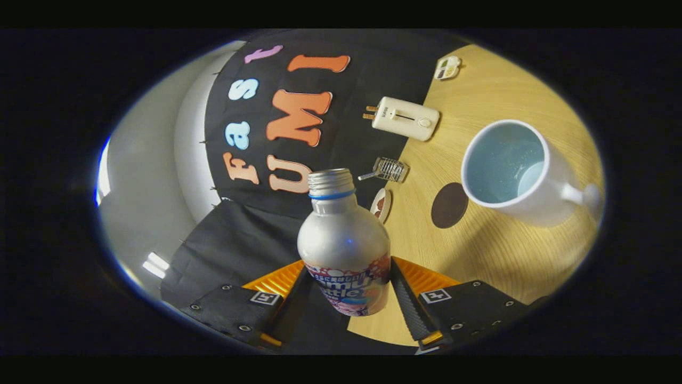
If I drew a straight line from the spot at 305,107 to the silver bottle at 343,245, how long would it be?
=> 83.6 centimetres
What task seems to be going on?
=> A gripper is holding a metal bottle, seemingly to pour it or move it near the mug.
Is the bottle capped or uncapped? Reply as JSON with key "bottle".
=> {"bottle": "uncapped"}
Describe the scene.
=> A fisheye view shows a two-jawed gripper around a silver bottle over a light wooden table. A large pale mug, a dark round spot and a small toaster-like object are on the table. Colourful letters are spread on black cloth beside it.
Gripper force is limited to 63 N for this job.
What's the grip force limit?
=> The grip force limit is 63 N.
